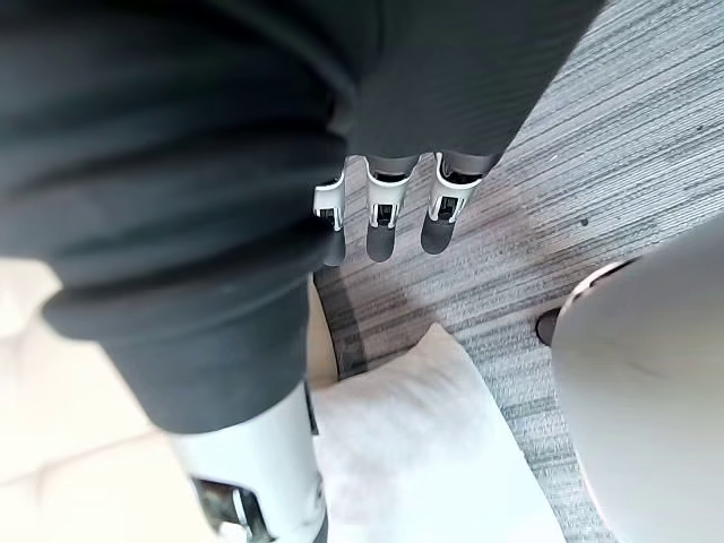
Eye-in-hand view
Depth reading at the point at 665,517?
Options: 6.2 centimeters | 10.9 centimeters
10.9 centimeters

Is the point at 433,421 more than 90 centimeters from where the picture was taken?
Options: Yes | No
No

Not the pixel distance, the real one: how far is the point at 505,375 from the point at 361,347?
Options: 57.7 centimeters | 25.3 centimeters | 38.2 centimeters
25.3 centimeters

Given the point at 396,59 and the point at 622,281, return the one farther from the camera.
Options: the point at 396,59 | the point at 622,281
the point at 622,281

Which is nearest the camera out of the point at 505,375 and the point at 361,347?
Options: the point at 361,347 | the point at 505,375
the point at 505,375

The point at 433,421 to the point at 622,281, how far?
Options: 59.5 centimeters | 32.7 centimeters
32.7 centimeters

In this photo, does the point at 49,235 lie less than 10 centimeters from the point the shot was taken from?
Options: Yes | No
Yes

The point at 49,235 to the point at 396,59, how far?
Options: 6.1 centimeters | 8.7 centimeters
6.1 centimeters

